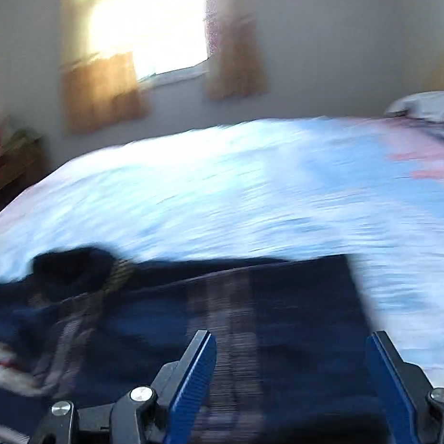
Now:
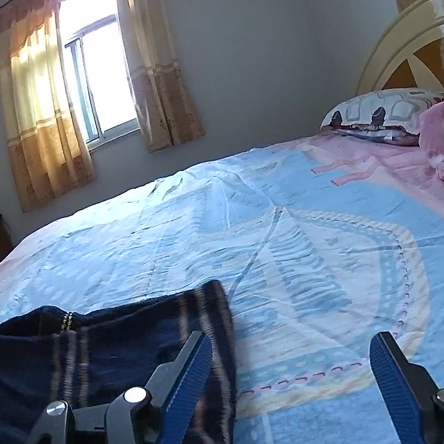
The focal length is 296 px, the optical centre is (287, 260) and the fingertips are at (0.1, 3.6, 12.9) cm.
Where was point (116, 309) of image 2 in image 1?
[174, 265]
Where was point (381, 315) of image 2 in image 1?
out of view
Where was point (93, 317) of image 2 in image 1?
[147, 269]
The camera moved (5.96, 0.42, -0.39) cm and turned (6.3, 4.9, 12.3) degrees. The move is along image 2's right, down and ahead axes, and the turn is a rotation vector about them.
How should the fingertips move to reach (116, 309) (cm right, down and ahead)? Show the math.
In image 1: (174, 265)
Lens distortion: too large to triangulate
Depth ≈ 26.3 cm
Right of the camera ≈ -17.4 cm
Down from the camera ≈ 4.9 cm
Offset = (right, down, depth) − fingertips = (-17.4, 4.9, 26.3) − (0.1, 3.6, 12.9) = (-17.5, 1.3, 13.4) cm
Between the fingers? no
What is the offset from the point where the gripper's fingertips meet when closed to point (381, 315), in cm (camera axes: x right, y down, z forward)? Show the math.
In image 1: out of view, so can't triangulate
Depth ≈ 21.8 cm
Right of the camera ≈ 7.3 cm
Down from the camera ≈ 4.2 cm
Offset = (right, down, depth) − fingertips = (7.3, 4.2, 21.8) − (0.1, 3.6, 12.9) = (7.2, 0.6, 8.9) cm
Between the fingers? no
